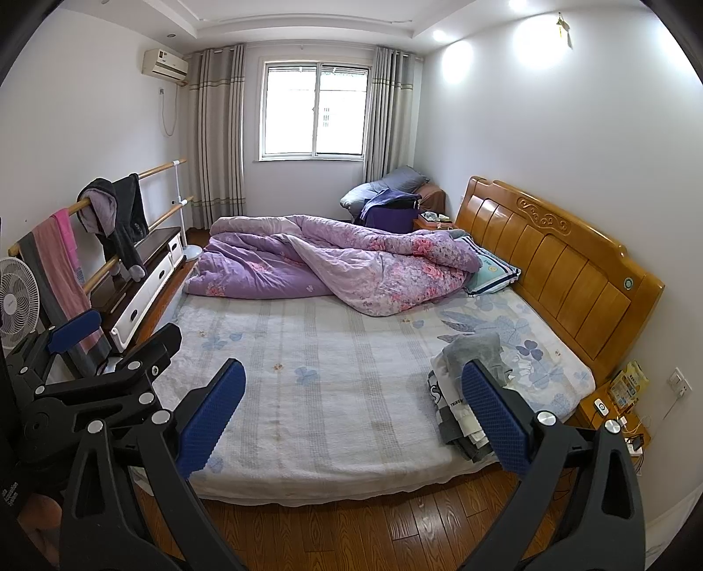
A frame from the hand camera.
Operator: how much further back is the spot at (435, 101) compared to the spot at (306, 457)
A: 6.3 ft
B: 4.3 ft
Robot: A
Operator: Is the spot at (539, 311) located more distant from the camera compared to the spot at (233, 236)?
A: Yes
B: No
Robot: B
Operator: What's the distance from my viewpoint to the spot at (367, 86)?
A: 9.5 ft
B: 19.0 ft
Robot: A
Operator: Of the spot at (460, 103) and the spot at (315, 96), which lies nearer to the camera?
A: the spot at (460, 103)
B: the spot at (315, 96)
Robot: A
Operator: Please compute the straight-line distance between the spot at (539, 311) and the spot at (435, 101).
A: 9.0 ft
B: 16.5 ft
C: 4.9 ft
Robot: A
